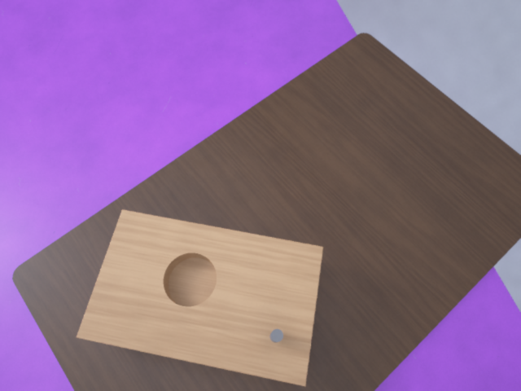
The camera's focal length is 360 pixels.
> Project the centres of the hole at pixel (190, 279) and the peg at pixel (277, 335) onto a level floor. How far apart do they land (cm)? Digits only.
7.3
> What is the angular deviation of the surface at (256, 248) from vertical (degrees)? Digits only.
90
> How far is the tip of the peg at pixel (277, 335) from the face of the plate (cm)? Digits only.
2.7
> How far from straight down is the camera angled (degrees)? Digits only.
23
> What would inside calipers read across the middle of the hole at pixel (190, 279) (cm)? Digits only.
3.9
